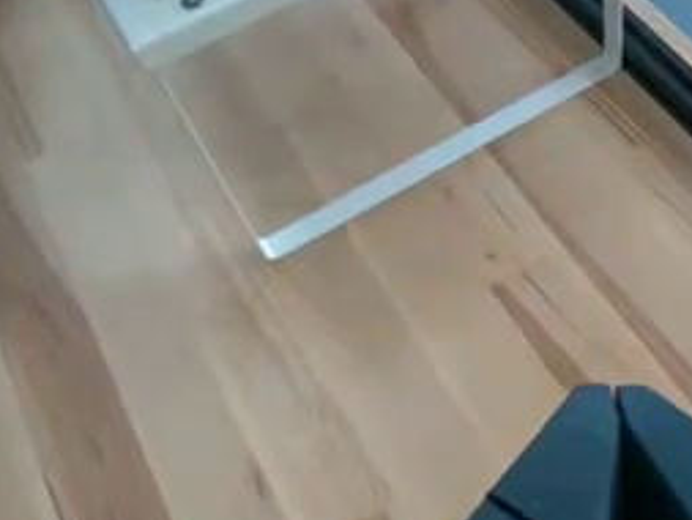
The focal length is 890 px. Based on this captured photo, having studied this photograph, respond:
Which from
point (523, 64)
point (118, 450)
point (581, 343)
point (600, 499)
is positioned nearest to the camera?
point (600, 499)

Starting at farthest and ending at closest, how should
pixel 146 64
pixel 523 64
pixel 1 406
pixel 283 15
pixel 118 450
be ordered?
1. pixel 283 15
2. pixel 523 64
3. pixel 1 406
4. pixel 118 450
5. pixel 146 64

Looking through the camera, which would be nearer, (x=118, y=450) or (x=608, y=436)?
(x=608, y=436)

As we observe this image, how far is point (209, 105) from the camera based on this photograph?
1.815 feet

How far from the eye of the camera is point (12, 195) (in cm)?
55.0

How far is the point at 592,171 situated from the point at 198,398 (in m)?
0.230

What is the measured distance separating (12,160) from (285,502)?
0.281 metres

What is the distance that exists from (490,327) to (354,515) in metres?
0.108

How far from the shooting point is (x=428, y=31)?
0.544m

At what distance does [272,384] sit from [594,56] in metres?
0.260

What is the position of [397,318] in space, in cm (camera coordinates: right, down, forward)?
(2.7, 2.9, 44.2)

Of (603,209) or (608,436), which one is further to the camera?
(603,209)

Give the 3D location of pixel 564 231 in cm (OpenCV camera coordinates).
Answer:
(11.3, -1.5, 44.5)

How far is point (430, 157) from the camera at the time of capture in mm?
490

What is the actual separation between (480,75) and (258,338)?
0.198 meters

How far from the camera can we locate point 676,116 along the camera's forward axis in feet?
1.508

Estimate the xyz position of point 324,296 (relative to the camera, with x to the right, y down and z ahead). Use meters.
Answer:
(-0.009, 0.019, 0.460)

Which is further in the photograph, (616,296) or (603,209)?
(603,209)

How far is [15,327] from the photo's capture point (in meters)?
0.498

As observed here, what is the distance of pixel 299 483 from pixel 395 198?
0.520 feet

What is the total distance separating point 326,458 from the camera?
1.353 ft

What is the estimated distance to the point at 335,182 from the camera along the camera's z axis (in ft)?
1.635

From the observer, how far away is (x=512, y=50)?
52.0cm
